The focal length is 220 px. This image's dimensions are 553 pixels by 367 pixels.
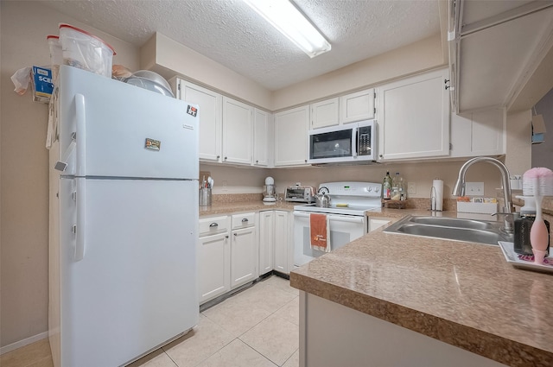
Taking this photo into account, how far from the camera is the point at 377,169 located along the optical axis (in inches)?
99.6

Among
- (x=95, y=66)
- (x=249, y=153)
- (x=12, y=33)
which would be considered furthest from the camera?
(x=249, y=153)

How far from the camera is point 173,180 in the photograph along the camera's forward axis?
4.98 ft

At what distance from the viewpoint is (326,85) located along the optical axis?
254 cm

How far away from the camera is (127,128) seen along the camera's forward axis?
1286 millimetres

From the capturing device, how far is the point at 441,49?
5.96ft

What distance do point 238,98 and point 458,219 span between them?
234 centimetres

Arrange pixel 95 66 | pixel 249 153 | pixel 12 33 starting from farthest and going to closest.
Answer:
1. pixel 249 153
2. pixel 12 33
3. pixel 95 66

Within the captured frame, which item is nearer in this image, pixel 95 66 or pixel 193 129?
pixel 95 66

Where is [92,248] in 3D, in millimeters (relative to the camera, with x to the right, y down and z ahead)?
(-961, 337, 1158)

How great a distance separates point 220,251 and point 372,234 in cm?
146

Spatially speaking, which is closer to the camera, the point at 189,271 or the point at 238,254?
the point at 189,271

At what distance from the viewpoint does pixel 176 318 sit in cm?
153

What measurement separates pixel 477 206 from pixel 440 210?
0.31 m

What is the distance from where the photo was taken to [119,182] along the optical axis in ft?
4.14

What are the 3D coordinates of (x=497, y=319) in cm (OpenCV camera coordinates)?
(38, 24, 39)

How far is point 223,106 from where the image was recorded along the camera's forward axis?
2.45 meters

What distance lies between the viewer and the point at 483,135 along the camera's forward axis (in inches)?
71.3

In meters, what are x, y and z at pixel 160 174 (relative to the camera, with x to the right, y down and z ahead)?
(-0.75, -0.06, 1.44)

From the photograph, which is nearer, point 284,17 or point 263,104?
point 284,17

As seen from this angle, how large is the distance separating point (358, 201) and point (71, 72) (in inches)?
102

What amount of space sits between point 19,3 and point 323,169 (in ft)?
9.78

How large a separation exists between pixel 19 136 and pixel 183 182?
3.91ft
